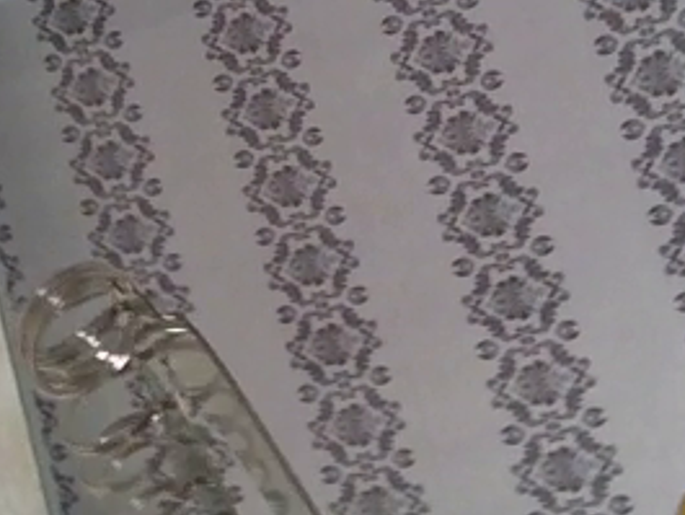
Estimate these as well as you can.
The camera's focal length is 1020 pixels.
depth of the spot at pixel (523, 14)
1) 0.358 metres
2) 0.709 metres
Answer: 2)
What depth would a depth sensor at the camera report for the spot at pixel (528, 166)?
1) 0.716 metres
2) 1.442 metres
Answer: 1)
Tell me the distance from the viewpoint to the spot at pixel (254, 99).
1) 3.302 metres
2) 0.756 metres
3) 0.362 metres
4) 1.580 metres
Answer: 2)
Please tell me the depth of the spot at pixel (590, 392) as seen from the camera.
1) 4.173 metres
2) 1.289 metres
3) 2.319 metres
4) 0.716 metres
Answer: 4)
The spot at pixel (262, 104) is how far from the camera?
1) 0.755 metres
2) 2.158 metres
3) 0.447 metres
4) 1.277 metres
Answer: 1)
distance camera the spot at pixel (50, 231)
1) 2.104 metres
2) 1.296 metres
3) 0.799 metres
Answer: 3)
